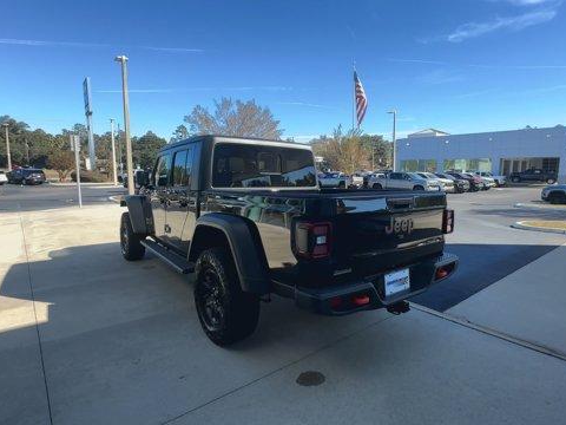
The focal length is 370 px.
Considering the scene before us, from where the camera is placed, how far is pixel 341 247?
2.71m

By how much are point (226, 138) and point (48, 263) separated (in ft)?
15.0

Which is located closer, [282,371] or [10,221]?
[282,371]

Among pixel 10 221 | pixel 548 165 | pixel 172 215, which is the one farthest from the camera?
pixel 548 165

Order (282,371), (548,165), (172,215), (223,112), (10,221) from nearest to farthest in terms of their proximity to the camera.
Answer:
(282,371)
(172,215)
(10,221)
(223,112)
(548,165)

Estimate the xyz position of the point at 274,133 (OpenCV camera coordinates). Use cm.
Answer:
(-73, -687, 3216)

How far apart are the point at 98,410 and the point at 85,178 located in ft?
177

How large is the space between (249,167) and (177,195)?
100cm

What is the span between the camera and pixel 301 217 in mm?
2602

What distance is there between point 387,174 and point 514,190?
1237 cm

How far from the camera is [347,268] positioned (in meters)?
2.76

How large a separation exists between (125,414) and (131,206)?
431 cm

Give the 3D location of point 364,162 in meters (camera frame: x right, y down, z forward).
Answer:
(8.33, -5.08, 36.75)

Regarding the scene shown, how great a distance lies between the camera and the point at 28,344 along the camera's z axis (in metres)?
3.61

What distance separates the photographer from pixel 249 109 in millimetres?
31082

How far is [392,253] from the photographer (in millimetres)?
3074

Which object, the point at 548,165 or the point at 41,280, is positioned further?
the point at 548,165

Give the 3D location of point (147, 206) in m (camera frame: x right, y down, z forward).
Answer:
(-2.14, -0.11, 5.95)

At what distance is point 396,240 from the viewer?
10.2 feet

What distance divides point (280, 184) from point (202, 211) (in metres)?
1.13

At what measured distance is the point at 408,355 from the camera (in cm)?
324

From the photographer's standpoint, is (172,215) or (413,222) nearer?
(413,222)

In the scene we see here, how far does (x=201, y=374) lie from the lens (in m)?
3.04
